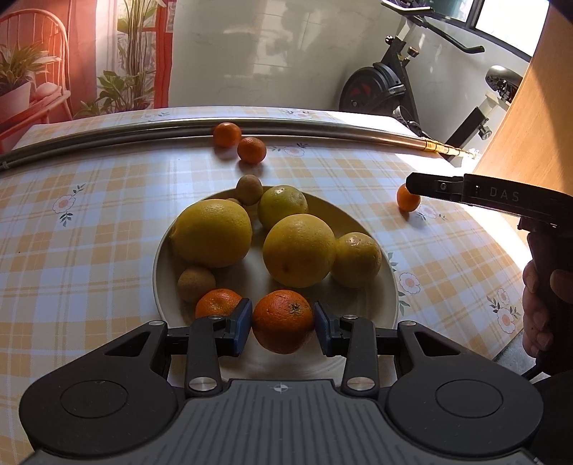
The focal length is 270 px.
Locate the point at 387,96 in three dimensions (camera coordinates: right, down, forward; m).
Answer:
(0.500, -0.688, 1.059)

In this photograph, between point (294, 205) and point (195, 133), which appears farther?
point (195, 133)

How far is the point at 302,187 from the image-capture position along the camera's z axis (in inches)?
12.89

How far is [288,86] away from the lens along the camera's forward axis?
4.560 ft

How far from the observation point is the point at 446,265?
285 mm

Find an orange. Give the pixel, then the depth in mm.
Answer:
(283,319), 130 mm

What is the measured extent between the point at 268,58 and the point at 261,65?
0.191 feet

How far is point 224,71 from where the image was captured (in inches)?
47.04

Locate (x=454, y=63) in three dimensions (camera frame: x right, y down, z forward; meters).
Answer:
(0.875, -0.905, 0.916)

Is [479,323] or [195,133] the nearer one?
[479,323]

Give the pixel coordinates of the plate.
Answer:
[388,296]

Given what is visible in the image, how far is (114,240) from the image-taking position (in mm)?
219

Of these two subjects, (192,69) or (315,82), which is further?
(315,82)

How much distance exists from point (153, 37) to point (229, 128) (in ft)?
2.888

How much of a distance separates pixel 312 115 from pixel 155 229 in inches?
16.34

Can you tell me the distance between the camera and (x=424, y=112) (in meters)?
1.177

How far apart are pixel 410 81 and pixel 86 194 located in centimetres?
158.8

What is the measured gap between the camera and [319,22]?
43.21 inches

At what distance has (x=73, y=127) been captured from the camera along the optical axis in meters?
0.346
